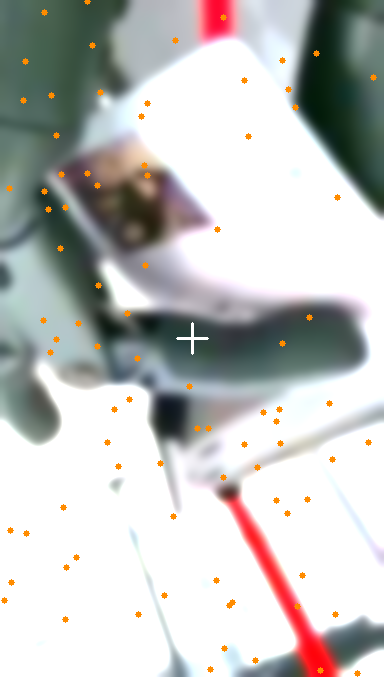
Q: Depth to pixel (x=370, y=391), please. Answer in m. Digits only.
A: 1.43
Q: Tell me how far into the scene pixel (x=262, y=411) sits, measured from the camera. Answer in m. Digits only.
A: 1.27
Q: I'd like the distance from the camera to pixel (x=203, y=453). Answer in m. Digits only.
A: 1.26
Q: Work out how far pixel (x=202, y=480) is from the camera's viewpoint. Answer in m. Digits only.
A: 1.35
